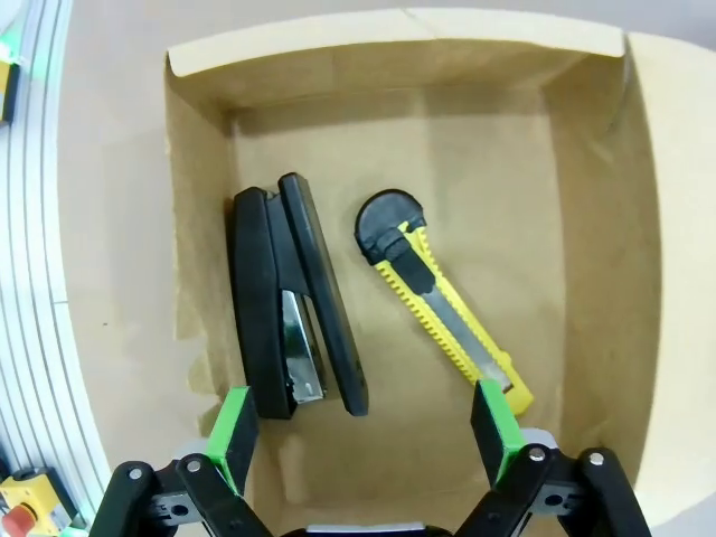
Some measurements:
The depth of the yellow-and-black utility knife near column 442, row 301 is 21 cm.
In the comparison between the point at column 404, row 441 and the box near column 594, row 224, the closer to the camera is the box near column 594, row 224.
The estimated depth of the point at column 433, row 386 from the camera is 22 cm.
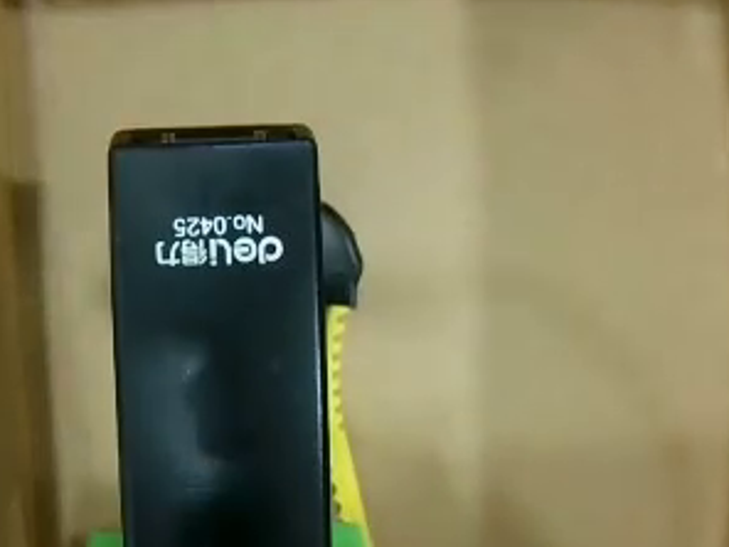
The depth of the stapler near column 215, row 461 is 11 cm.
In the comparison between the point at column 474, row 28 and the point at column 355, row 528, the closer to the camera is the point at column 355, row 528.
The estimated depth of the point at column 382, row 294 from the camera is 21 cm.
